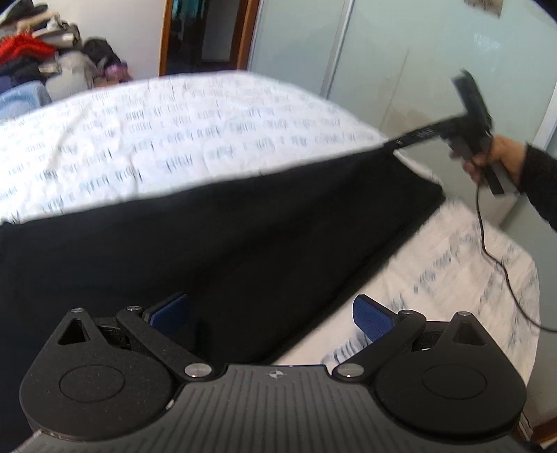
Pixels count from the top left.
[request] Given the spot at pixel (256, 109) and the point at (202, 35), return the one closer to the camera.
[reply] The spot at pixel (256, 109)
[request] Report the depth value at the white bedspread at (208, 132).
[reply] Roughly 34.6 cm
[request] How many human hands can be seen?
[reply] One
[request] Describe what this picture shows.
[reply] A long black garment is spread over a white patterned sheet, with black gripper jaws in the foreground and a person's hand holding a dark device with a cable at the right.
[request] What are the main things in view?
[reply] Black garment, white patterned sheet, gripper jaws, a hand holding a device
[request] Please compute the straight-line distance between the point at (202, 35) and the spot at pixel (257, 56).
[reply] Roughly 283.0 cm
